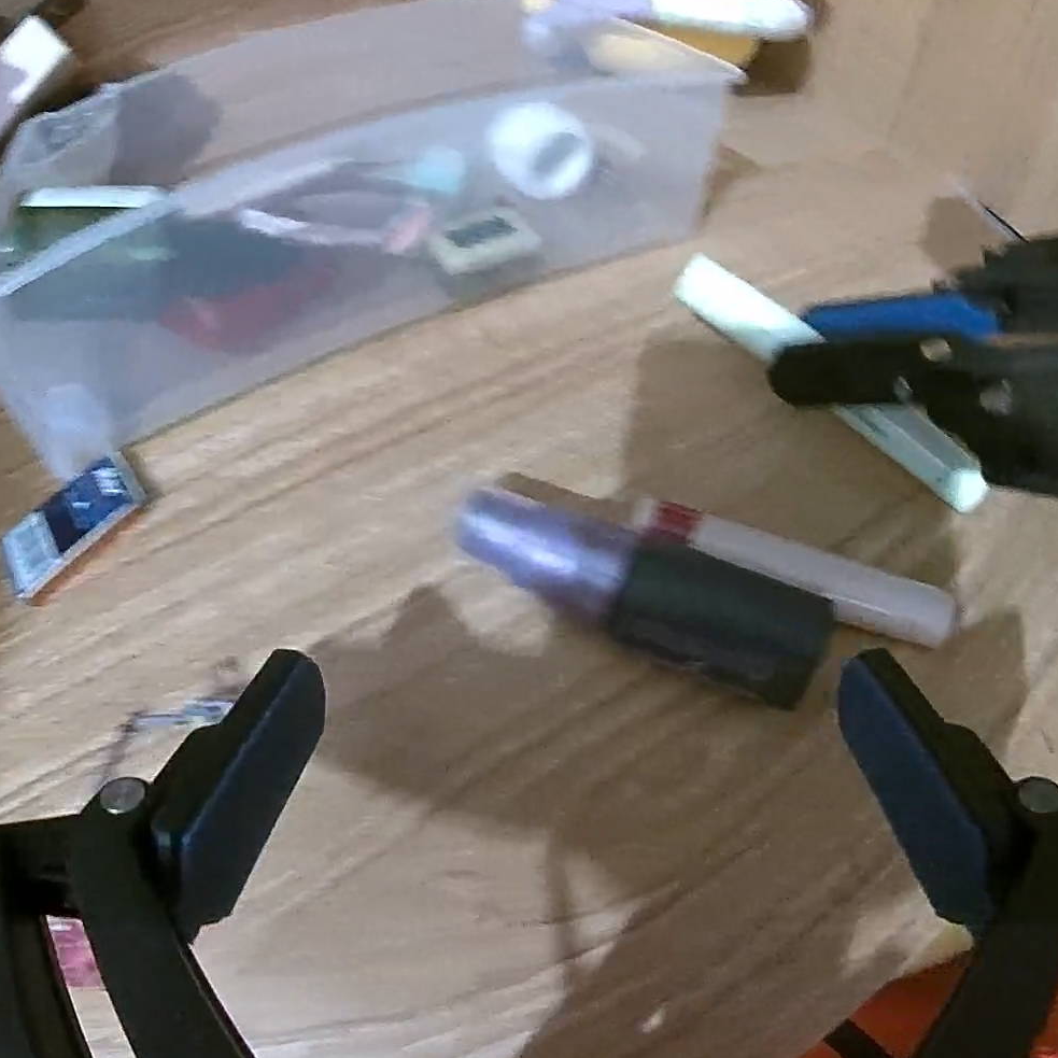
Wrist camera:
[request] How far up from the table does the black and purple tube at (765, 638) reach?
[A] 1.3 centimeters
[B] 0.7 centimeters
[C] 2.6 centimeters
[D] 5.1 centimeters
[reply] [C]
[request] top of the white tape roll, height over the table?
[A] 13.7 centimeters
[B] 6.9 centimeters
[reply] [B]
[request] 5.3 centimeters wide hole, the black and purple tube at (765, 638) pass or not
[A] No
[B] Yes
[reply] [B]
